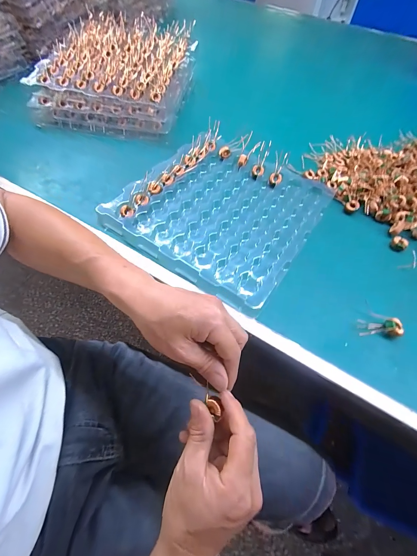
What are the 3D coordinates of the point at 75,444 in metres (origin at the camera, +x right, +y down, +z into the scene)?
(-0.155, 0.194, 0.285)

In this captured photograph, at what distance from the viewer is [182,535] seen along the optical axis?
0.19m

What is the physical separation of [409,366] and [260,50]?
48.85 inches

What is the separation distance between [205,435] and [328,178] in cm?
45.4

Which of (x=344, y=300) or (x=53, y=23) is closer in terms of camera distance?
(x=344, y=300)

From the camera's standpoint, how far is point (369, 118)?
1.06 metres

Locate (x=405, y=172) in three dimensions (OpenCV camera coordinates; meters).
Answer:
(0.347, -0.187, 0.433)

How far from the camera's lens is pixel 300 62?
981mm

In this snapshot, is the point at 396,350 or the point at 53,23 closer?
the point at 396,350

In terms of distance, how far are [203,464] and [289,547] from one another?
831mm

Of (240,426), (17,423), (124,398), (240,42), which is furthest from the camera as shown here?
(240,42)

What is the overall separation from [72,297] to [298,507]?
1077mm

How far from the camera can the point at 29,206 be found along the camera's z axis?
29.8cm

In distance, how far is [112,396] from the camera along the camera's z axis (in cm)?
33.2

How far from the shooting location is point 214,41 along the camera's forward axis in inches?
40.73

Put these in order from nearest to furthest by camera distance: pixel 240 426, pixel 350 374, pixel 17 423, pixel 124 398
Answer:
pixel 240 426 → pixel 17 423 → pixel 350 374 → pixel 124 398

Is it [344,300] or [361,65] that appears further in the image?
[361,65]

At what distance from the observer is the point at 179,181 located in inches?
16.80

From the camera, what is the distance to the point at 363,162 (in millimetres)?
448

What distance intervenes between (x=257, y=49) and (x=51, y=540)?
1.45 m

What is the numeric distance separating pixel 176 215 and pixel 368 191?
330 mm

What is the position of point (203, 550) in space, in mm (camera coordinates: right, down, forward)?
(-4, 212, 191)

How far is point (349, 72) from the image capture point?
948 millimetres
